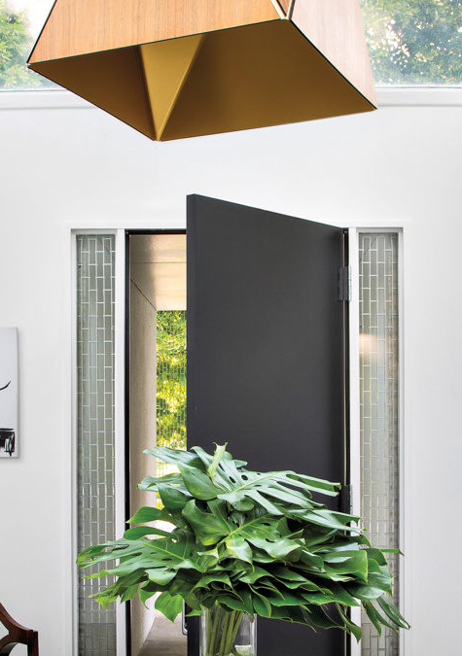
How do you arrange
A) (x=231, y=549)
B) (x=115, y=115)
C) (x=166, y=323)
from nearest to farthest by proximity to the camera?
(x=231, y=549) → (x=115, y=115) → (x=166, y=323)

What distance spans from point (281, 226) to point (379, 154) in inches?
24.2

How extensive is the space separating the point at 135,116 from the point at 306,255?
155 cm

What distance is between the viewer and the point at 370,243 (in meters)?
3.96

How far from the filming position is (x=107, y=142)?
3.98 m

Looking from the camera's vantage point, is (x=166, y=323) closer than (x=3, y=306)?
No

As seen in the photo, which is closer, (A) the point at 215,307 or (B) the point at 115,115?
(B) the point at 115,115

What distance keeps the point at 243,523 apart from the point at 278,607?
0.64ft

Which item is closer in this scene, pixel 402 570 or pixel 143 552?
pixel 143 552

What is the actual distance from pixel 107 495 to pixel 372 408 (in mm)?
1173

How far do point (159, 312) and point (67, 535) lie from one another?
20.1ft

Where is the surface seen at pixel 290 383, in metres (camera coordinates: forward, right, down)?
(3.60, 0.23, 0.22)

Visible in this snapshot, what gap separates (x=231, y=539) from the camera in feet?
5.95

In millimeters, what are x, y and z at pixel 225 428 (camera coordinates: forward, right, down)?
(3344, -21, 365)

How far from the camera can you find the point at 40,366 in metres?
3.87

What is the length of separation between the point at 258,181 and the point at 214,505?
2.25 m

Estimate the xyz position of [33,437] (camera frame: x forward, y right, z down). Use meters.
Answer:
(3.83, -0.82, 0.46)

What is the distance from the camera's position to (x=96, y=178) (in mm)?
3971

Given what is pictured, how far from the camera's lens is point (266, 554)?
1.81m

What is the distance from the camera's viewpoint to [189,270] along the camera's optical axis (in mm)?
3330

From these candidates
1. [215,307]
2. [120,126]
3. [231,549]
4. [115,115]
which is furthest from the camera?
[120,126]

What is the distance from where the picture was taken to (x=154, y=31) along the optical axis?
170 cm

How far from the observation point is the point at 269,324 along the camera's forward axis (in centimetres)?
355
